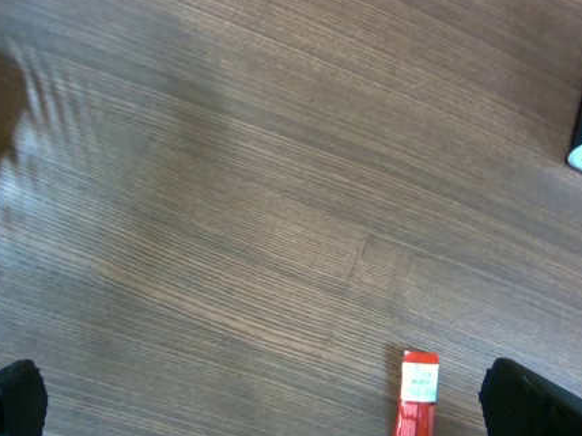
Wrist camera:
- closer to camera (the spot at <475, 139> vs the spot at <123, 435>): the spot at <123, 435>
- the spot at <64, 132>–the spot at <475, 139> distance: 0.30 metres
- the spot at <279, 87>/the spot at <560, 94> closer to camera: the spot at <279, 87>
